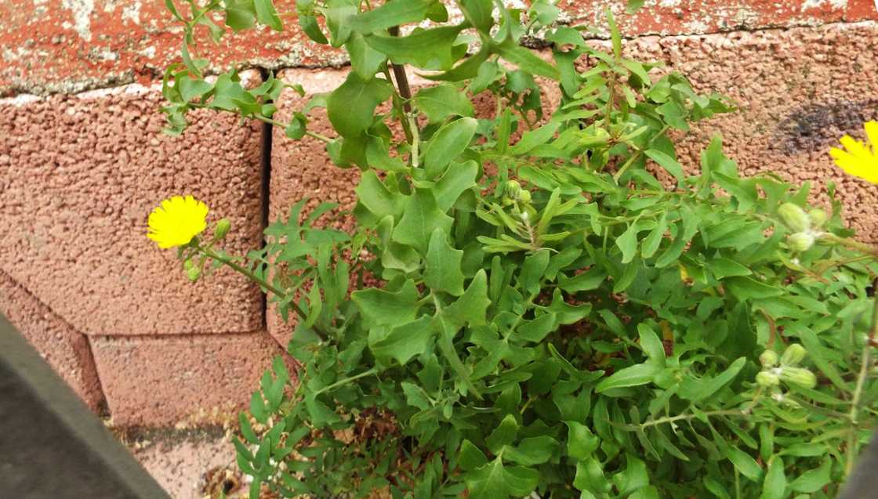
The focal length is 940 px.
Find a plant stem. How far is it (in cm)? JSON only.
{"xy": [263, 285], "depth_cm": 60.6}
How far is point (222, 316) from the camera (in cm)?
83.8
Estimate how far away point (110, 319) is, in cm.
85.6
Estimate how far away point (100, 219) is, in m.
0.787
